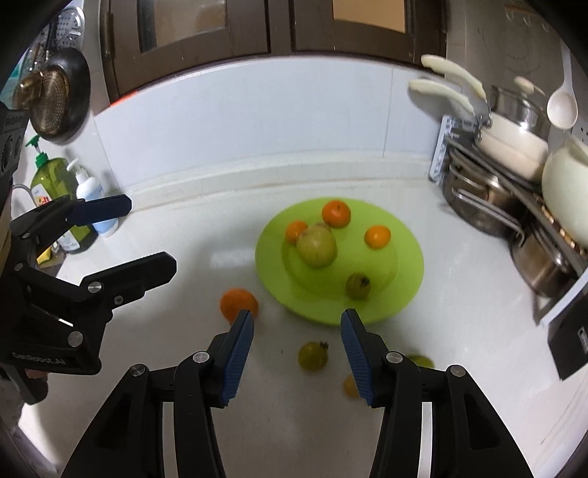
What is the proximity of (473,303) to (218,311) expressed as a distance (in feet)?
1.092

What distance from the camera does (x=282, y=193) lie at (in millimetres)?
415

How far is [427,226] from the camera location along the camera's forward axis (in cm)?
34.1

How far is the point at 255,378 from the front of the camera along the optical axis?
19.7cm

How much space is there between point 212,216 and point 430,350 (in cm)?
38.7

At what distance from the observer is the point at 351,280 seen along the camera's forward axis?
0.788 feet

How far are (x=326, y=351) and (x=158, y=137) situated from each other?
44.7 centimetres

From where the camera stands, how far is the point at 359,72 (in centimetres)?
29.6

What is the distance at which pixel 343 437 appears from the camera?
0.499 feet

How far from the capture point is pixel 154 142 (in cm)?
33.7

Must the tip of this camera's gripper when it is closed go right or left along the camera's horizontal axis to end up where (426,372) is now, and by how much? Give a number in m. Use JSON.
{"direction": "right", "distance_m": 0.048}

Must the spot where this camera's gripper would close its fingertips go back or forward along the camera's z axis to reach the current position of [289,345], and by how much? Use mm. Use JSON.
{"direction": "forward", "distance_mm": 92}

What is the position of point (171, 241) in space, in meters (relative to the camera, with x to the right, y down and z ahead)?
(-0.214, -0.019, 0.340)

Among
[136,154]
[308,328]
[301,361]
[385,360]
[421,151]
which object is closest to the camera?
[385,360]

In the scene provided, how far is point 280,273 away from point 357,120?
32.0 centimetres

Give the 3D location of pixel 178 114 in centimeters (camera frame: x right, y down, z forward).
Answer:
(-21.5, -24.9, 31.0)

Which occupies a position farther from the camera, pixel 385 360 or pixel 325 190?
pixel 325 190

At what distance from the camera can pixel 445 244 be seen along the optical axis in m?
0.311

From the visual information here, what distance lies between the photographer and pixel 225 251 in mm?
320

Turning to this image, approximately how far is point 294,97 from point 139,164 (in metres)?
0.336

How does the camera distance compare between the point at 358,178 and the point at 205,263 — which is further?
the point at 358,178

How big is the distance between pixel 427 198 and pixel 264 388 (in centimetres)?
43.7

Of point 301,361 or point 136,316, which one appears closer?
point 301,361

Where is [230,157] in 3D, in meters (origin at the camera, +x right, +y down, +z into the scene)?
(-0.128, -0.182, 0.395)

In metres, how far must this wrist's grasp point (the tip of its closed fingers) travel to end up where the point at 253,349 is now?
0.120

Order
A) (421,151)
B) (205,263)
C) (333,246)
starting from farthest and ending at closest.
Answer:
(421,151) > (205,263) > (333,246)

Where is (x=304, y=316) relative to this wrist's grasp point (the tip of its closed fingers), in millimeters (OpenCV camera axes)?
(6, 29, 97)
